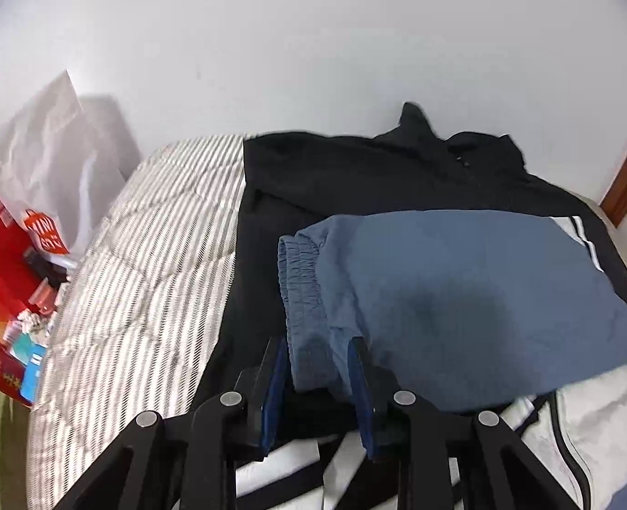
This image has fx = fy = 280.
1. Is point (x=139, y=218) nearer to the camera than point (x=420, y=244), or the other way round?
Point (x=420, y=244)
2. Is point (x=444, y=429) nearer to the camera than point (x=377, y=509), or the other way round?
Point (x=444, y=429)
3. Is point (x=321, y=265) nearer to the camera than point (x=524, y=226), or the other way round?
Point (x=321, y=265)
4. I'd like the distance from the camera to point (x=496, y=329). Answer in metres.
0.159 m
5. Could you work out the distance between point (x=444, y=429) and point (x=377, y=509)? Answer in metres.
0.097 m
